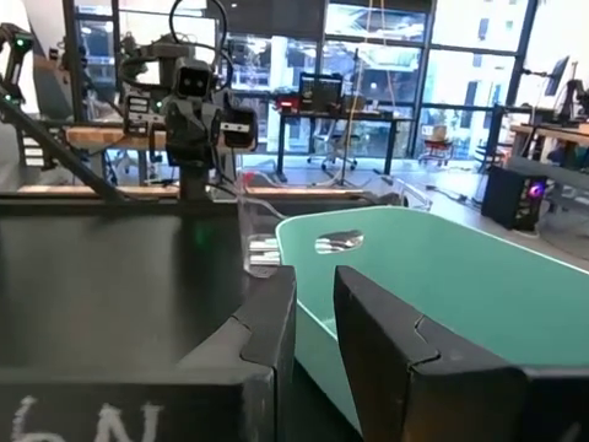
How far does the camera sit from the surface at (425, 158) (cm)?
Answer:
453.3 centimetres.
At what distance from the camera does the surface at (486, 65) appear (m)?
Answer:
4.408 metres.
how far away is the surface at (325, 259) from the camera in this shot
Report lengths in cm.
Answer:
41.0 centimetres.
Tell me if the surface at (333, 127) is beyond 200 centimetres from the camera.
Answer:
Yes.
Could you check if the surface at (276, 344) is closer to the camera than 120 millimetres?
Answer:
Yes.
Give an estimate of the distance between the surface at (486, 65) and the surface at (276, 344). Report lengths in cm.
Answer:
513.8 centimetres.
